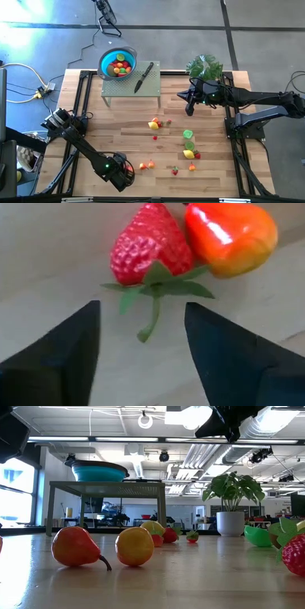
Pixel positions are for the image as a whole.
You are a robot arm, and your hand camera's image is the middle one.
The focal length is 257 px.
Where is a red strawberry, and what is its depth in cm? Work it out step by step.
Position in the image: (147, 245)
Endpoints: (110, 262), (181, 230)
Size in the image = sqrt((181 - 110)^2 + (262 - 230)^2) = 78 px
Real size: about 2.8 cm
Depth = focal length * real size / size in the image = 257 * 2.8 / 78 = 9.2 cm
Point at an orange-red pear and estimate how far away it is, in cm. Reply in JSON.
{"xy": [231, 235], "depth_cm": 9.2}
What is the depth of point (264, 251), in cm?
9.3
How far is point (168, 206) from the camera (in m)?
0.110
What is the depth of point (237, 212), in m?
0.095
